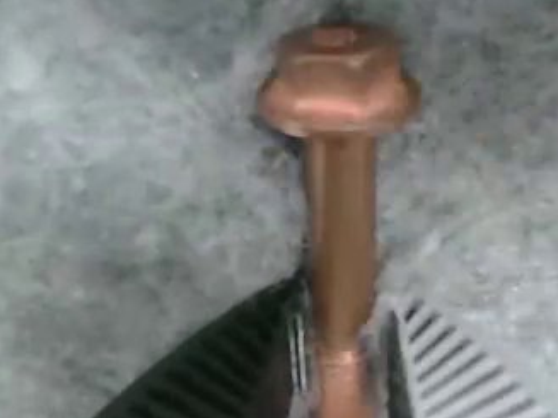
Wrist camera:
### Is the separation between the copper bolt located at (338, 178) and the camera under 9.6 in?
Yes.

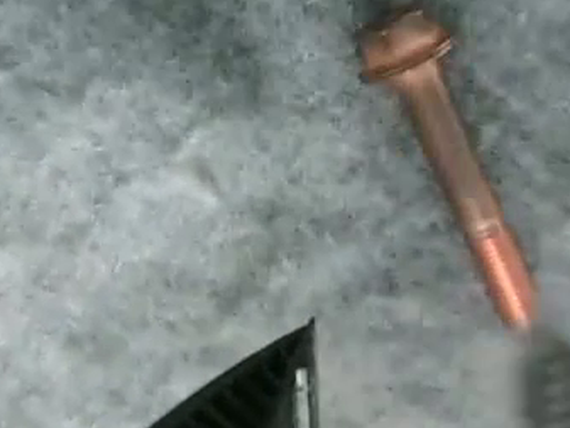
### Is the separation between the copper bolt located at (450, 154) and the camera under 10 in?
Yes.

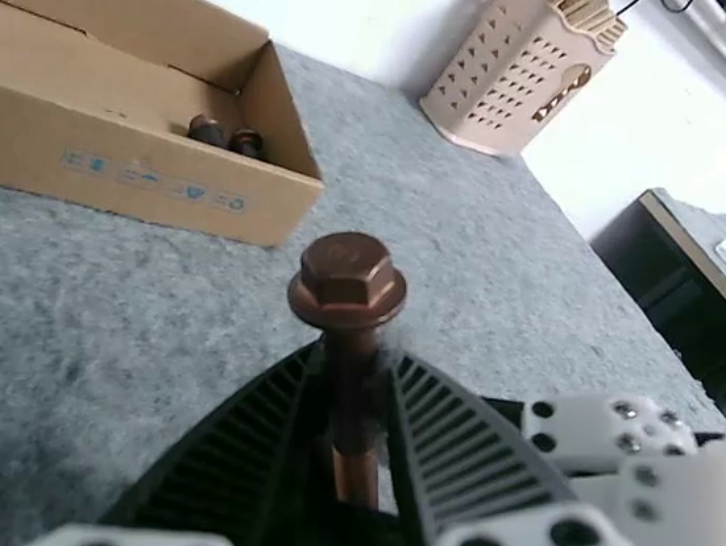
### Is the separation between the bolt located at (345, 282) and the camera under 1.9 in?
No.

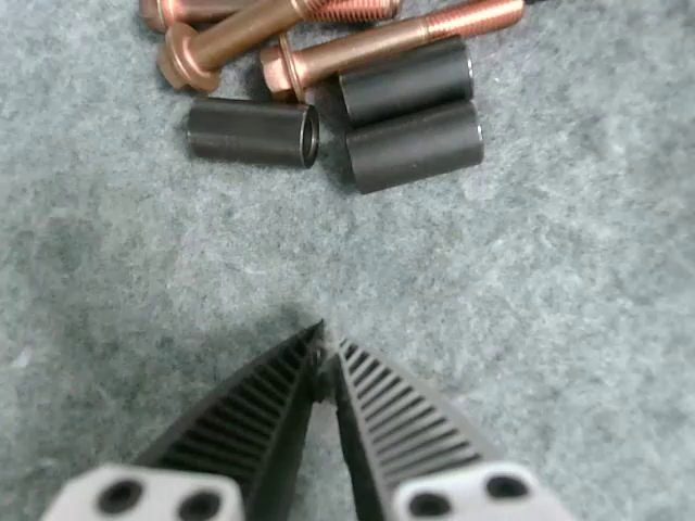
### Is the separation between the bolts located at (369, 45) and the camera under 4 in?
No.

